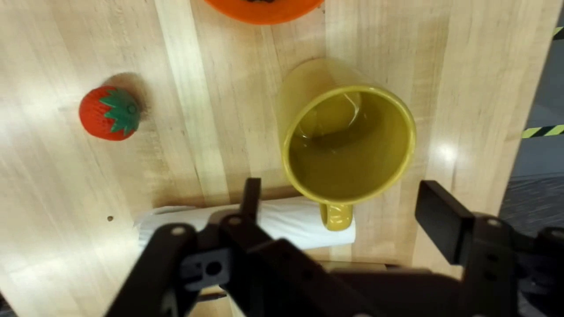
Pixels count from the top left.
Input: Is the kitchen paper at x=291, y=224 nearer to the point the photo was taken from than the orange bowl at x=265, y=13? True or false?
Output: False
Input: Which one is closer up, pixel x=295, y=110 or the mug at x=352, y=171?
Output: The nearer one is pixel x=295, y=110.
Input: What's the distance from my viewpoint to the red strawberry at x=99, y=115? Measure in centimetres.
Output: Close to 25.0 cm.
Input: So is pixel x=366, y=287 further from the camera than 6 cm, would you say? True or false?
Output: True
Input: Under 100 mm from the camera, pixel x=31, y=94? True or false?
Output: False
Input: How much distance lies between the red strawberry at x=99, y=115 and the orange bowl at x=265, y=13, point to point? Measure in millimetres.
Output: approx 149 mm
